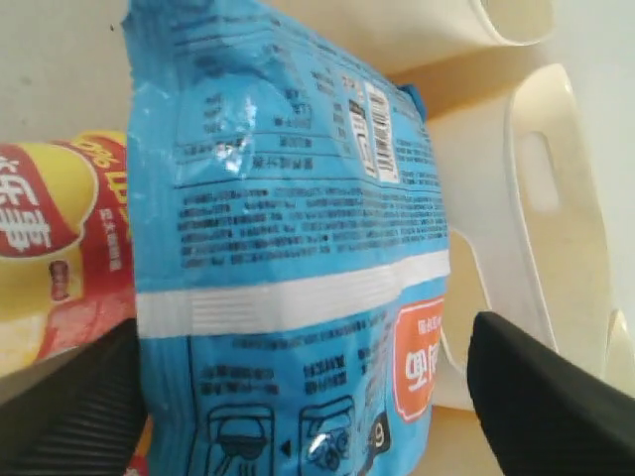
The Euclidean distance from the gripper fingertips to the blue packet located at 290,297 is 4 cm.
